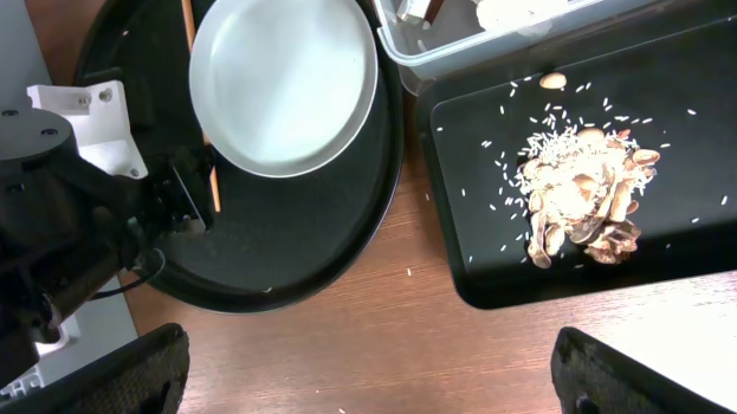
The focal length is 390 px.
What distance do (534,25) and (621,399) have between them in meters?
0.23

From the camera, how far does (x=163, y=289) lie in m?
0.41

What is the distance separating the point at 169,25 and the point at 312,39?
16.3cm

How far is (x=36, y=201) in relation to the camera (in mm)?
190

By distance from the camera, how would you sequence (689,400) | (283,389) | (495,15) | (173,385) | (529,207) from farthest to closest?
(283,389), (529,207), (495,15), (173,385), (689,400)

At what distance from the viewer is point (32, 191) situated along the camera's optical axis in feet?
0.61

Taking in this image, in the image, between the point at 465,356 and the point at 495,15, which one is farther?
the point at 465,356

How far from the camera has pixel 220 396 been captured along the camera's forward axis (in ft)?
1.40

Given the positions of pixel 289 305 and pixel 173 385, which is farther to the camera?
pixel 289 305

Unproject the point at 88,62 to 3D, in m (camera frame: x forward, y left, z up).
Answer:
(0.409, 0.302, 0.156)

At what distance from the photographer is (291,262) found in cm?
38.6

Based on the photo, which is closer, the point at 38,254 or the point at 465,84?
the point at 38,254

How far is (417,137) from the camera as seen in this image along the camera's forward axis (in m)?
0.35

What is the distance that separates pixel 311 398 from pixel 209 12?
1.315 feet

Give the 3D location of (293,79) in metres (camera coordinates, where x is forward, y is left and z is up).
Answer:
(0.366, 0.071, 0.122)

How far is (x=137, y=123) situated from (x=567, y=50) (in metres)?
0.43

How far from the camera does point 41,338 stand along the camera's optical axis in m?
0.21

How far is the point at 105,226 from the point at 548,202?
0.33m

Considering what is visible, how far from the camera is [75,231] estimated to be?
21.4 centimetres

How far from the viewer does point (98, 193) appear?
0.23 metres

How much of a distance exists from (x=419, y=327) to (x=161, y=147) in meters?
0.33

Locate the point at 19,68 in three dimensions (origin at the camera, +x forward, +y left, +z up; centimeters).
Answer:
(41.3, 37.9, 15.1)

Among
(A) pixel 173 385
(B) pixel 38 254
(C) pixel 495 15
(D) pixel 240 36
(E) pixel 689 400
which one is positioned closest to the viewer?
(E) pixel 689 400
